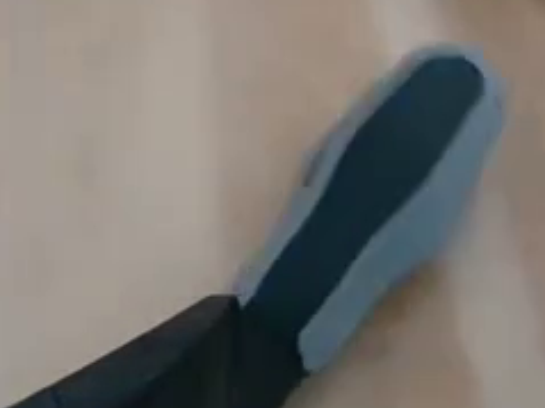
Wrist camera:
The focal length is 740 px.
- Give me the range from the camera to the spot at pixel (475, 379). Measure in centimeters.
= 11.9
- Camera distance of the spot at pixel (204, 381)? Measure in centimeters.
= 9.0
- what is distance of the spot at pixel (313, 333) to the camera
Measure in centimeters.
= 11.3
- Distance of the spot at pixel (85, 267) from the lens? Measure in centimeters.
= 12.2
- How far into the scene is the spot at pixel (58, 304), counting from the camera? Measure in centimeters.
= 11.9
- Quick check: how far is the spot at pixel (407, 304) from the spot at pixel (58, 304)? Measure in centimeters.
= 5.6
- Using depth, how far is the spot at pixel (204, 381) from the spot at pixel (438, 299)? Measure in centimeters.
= 5.2
